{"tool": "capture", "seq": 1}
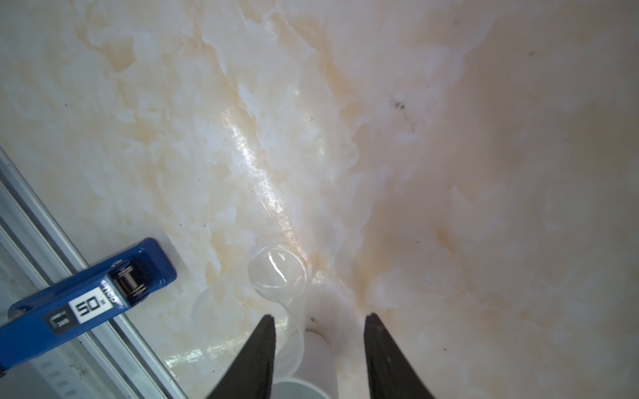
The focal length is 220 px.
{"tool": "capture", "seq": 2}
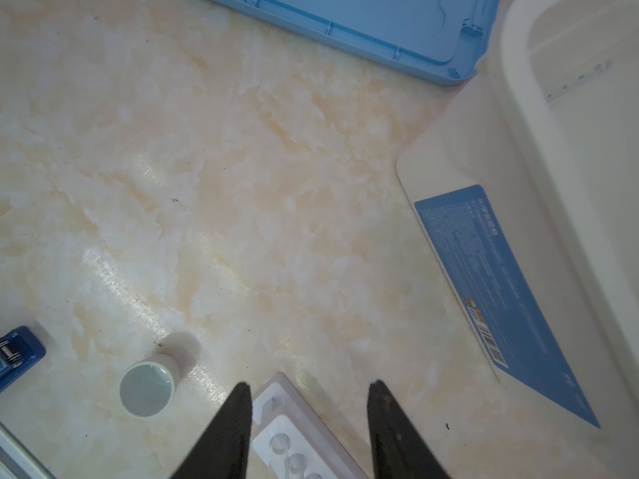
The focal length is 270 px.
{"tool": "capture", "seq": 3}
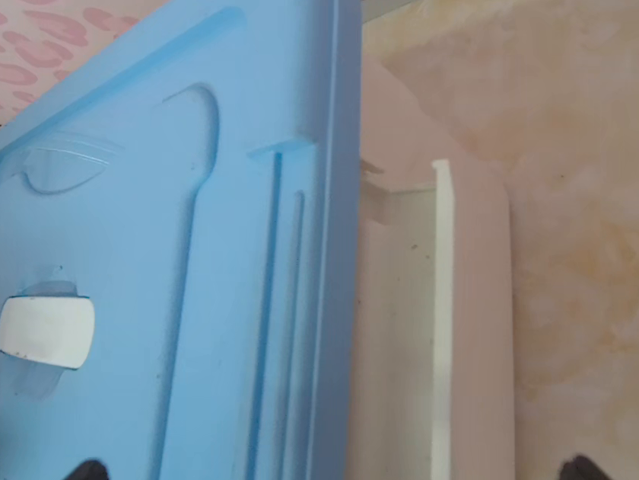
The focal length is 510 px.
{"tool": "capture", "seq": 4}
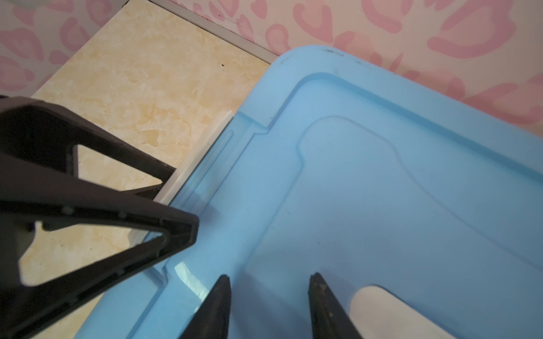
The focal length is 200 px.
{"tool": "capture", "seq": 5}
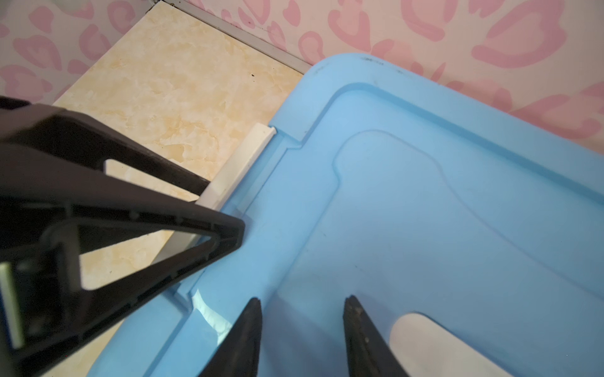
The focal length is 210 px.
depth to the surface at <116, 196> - 2.5 in
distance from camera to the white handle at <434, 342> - 3.5 in
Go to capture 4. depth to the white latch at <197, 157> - 4.6 in
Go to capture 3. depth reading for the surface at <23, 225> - 10.9 in
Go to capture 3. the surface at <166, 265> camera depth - 6.4 in
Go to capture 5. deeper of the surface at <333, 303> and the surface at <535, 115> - The surface at <535, 115>
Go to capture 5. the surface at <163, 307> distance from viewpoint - 3.9 in
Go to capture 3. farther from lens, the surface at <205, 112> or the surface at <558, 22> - The surface at <558, 22>
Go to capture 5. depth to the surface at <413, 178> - 4.4 in
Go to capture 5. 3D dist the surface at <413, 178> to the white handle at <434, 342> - 2.7 in
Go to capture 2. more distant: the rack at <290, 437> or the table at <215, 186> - The table
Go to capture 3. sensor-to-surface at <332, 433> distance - 4.7 in
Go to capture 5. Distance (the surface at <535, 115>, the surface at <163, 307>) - 15.0 in
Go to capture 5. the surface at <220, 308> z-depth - 3.9 in
